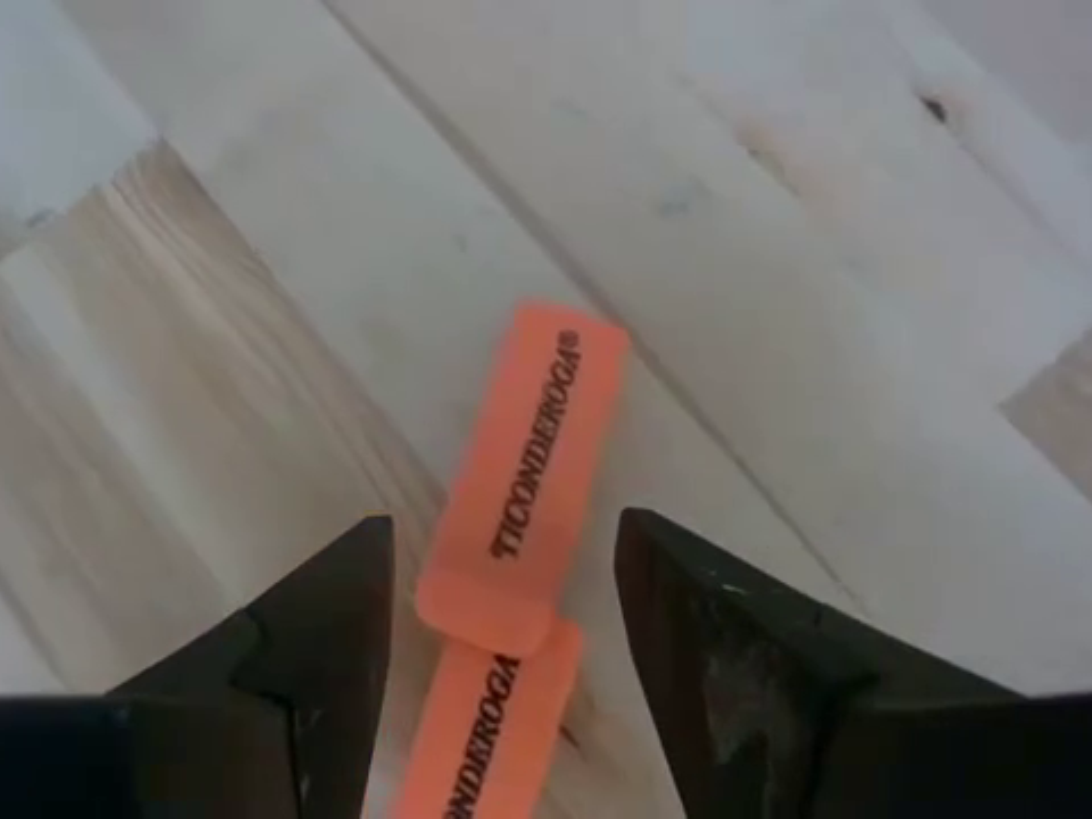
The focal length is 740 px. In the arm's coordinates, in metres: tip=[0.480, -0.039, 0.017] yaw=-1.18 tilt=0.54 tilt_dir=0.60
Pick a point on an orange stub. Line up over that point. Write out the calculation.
Orange stub: at (515, 515)
Spot straight below the gripper: (515, 546)
Gap right in the picture: about 0.001 m
Gap up in the picture: about 0.005 m
Picture right, in the arm's axes = (cos(yaw), sin(yaw)) = (cos(-1.18), sin(-1.18)) = (0.381, -0.925)
Picture up, in the arm's axes = (-sin(yaw), cos(yaw)) = (0.925, 0.381)
Move = gap right * picture right + gap up * picture up = 0.001 * (0.381, -0.925) + 0.005 * (0.925, 0.381) = (0.005, 0.001) m
New position = tip + move = (0.480, -0.039) + (0.005, 0.001) = (0.485, -0.038) m
Distance to move = sqrt(0.005^2 + 0.001^2) = 0.005 m
Already lined up (within 0.02 m)? 0.005 < 0.02, so yes
